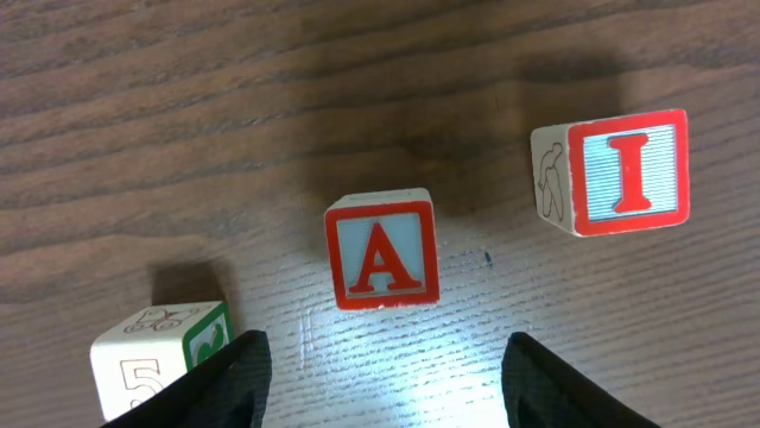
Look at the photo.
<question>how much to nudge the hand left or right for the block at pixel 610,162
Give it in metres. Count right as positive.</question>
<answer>0.059</answer>
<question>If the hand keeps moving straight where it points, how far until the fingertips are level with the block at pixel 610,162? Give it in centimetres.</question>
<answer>2.4</answer>
